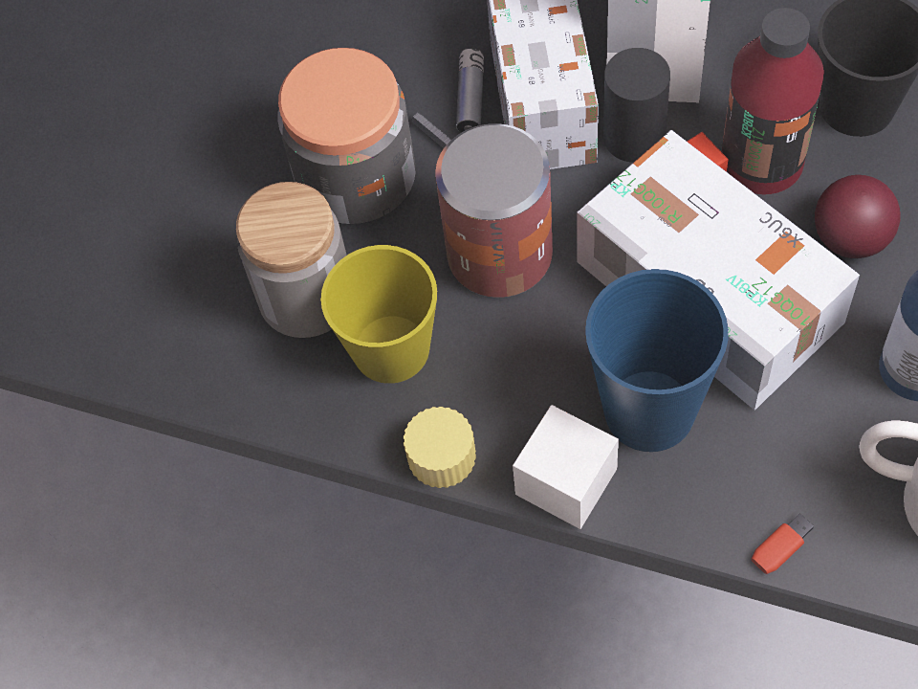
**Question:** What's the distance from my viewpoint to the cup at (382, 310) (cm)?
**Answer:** 110.1 cm.

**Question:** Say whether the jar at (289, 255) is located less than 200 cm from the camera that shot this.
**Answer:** Yes.

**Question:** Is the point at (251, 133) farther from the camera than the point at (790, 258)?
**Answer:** Yes.

